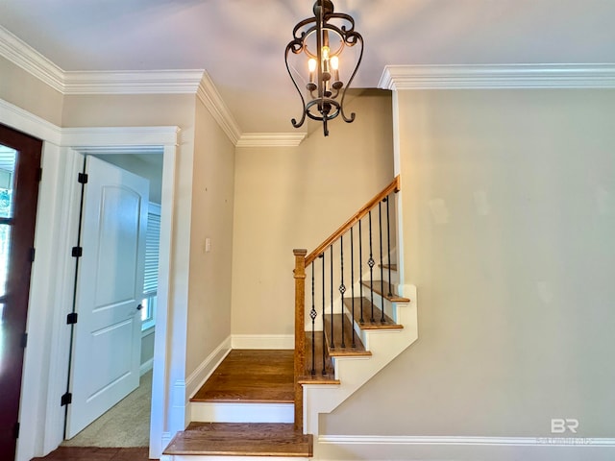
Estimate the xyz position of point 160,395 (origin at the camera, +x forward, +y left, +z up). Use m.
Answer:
(2.05, 1.04, -1.17)

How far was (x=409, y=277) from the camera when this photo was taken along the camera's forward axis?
2201mm

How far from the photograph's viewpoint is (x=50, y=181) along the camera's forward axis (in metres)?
2.17

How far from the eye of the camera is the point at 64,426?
2.20m

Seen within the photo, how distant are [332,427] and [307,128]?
2.86 m

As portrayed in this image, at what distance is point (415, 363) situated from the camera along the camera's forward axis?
2.15 meters

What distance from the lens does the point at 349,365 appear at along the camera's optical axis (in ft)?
6.89

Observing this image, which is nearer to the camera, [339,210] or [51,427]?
[51,427]

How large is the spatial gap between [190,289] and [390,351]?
155cm

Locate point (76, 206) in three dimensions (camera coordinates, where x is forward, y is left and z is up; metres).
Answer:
(2.27, 1.81, 0.18)

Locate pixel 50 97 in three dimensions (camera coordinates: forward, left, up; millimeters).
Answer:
(2184, 1938, 1004)

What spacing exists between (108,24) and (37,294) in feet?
6.22

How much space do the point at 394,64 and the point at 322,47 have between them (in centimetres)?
113

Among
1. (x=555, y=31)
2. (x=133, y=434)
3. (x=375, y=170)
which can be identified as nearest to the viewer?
(x=555, y=31)

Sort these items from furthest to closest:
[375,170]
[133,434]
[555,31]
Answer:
1. [375,170]
2. [133,434]
3. [555,31]

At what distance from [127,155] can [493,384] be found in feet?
13.1

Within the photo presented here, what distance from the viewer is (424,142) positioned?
90.4 inches

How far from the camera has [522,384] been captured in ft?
6.91

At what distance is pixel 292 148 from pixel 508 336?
9.02ft

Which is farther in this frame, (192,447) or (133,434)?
(133,434)

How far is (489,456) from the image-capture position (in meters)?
2.07

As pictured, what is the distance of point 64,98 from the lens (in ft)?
7.50
